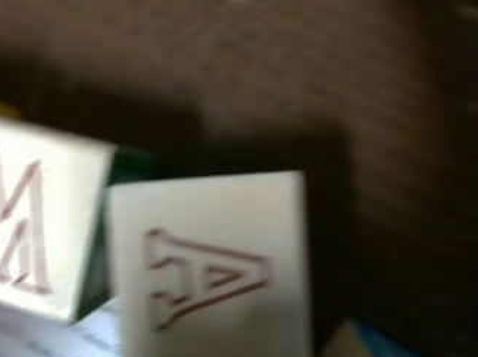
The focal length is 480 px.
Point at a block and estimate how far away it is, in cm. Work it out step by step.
Pixel: (209, 271)
Edge pixels: (112, 281), (306, 272)
Apparent size = sqrt((306 - 112)**2 + (281 - 272)**2) = 194 px
Actual size ~ 2.9 cm
Distance = focal length * actual size / apparent size = 480 * 2.9 / 194 = 7.2 cm
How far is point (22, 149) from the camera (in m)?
0.076
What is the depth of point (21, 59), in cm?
10.7
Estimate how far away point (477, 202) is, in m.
0.092
